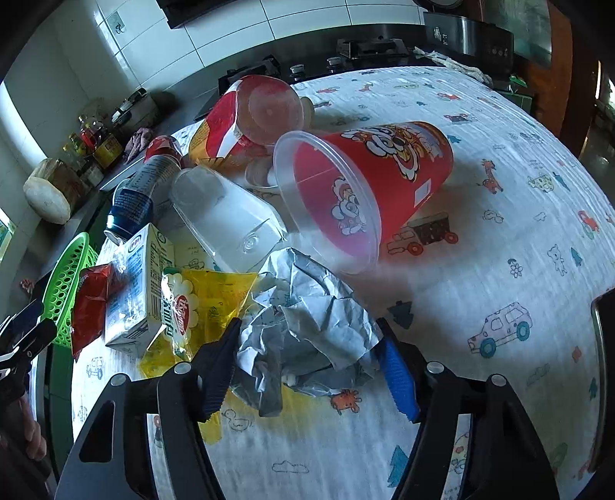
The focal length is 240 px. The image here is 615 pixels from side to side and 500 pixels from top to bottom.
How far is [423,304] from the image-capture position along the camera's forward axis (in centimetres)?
13.1

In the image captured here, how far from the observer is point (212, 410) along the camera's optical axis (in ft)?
0.218

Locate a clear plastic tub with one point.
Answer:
[227, 219]

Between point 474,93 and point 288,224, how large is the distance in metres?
0.424

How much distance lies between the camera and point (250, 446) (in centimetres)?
11.1

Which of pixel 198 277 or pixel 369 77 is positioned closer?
pixel 198 277

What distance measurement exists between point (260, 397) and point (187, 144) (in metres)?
0.474

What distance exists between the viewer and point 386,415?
4.13 inches

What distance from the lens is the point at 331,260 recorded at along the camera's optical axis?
0.539 feet

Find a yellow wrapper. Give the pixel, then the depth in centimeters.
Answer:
(204, 304), 11.3 centimeters

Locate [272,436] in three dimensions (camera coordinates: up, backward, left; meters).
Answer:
(-0.104, -0.113, 0.020)

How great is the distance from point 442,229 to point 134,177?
30.9 cm

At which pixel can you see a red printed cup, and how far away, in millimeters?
(377, 181), 100 millimeters

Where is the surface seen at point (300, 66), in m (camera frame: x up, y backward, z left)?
(0.542, -0.492, 0.019)

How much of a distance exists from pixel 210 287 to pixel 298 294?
0.160ft

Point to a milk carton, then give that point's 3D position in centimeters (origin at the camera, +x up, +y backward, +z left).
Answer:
(138,277), at (-1.2, -15.3, 13.3)

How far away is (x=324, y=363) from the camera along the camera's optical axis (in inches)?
3.94

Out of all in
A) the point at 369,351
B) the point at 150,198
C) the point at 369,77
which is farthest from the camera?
the point at 369,77

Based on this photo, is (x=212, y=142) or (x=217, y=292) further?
(x=212, y=142)

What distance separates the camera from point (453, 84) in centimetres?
29.0

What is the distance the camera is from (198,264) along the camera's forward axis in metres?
0.198
